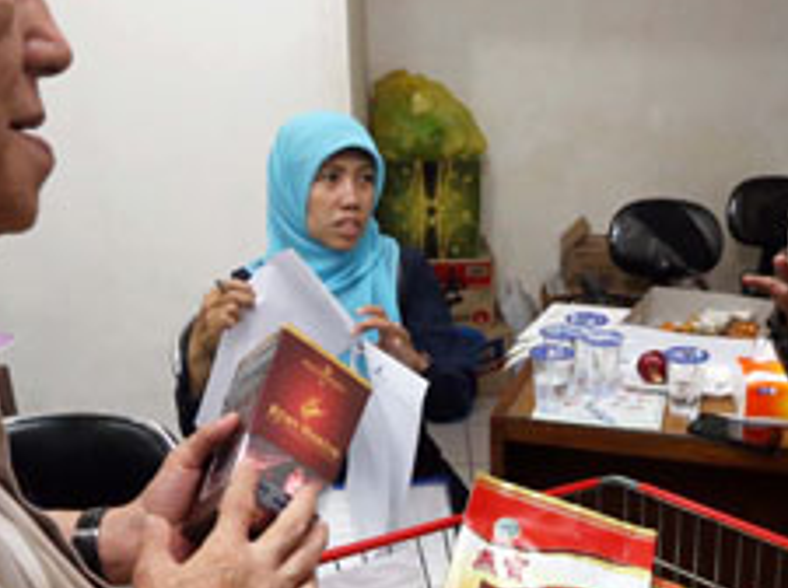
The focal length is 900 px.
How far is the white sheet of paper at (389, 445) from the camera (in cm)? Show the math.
Edge pixels: (379, 348), (347, 543)
Physical span: about 31.5 cm
Span in the image = sqrt((379 - 347)^2 + (543 - 348)^2) = 198 px
Depth = focal length * physical span / span in the image = 900 * 31.5 / 198 = 143.2 cm
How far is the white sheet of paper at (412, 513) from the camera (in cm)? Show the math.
Edge pixels: (325, 521), (450, 497)
Physical span: about 20.1 cm
Span in the image = sqrt((450 - 325)^2 + (521 - 497)^2) = 127 px
Depth = focal length * physical span / span in the image = 900 * 20.1 / 127 = 142.4 cm
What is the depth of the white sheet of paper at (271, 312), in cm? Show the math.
Edge pixels: (199, 408), (357, 351)
Physical span: about 30.3 cm
Span in the image = sqrt((357 - 199)^2 + (408 - 351)^2) = 168 px
Depth = focal length * physical span / span in the image = 900 * 30.3 / 168 = 162.3 cm
